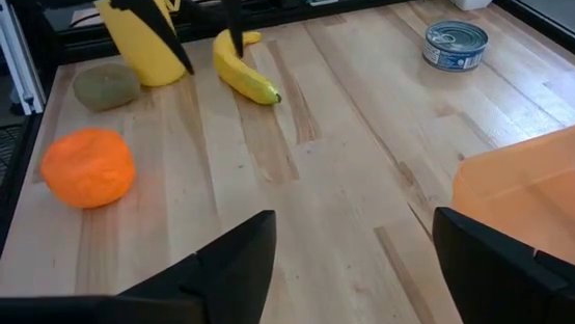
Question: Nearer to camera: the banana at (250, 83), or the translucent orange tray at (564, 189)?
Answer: translucent orange tray

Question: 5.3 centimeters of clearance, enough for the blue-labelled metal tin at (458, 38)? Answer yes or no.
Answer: No

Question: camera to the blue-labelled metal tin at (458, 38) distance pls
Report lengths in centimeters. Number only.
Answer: 46.9

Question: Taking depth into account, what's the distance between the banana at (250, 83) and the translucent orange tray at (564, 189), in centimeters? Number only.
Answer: 36.4

